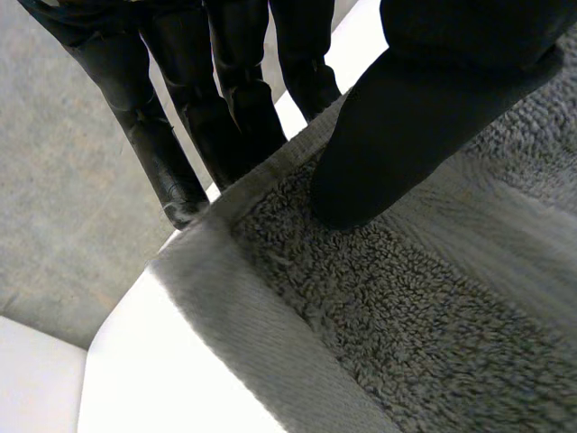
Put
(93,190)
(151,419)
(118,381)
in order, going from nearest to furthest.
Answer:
(151,419) → (118,381) → (93,190)

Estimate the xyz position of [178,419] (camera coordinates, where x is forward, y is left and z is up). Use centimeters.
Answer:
(32.9, 10.3, -18.8)

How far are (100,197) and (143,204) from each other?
6.7cm

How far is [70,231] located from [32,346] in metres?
0.179

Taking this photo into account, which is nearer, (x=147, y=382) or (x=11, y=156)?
(x=147, y=382)

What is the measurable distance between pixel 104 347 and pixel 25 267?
178 millimetres

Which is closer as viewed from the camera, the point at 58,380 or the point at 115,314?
the point at 58,380

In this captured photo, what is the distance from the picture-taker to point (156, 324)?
0.490 meters

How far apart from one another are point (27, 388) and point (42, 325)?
155 mm

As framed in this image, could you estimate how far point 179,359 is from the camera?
0.401 metres

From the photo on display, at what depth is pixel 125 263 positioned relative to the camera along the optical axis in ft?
2.015

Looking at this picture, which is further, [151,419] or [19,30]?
[19,30]

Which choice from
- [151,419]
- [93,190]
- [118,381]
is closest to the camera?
[151,419]

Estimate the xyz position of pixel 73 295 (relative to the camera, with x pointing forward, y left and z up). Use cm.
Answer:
(58.9, 36.3, -12.7)

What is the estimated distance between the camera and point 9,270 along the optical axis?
0.544 m

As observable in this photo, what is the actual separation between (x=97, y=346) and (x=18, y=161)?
308mm

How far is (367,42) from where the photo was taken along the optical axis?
1.809 ft

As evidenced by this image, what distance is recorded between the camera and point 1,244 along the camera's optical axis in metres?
0.533

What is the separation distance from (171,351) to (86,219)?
0.290 m

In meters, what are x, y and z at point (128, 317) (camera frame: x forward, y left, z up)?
(0.555, 0.254, -0.155)

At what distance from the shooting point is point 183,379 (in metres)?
0.371

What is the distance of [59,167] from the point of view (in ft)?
1.777

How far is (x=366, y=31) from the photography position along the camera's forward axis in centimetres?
58.2
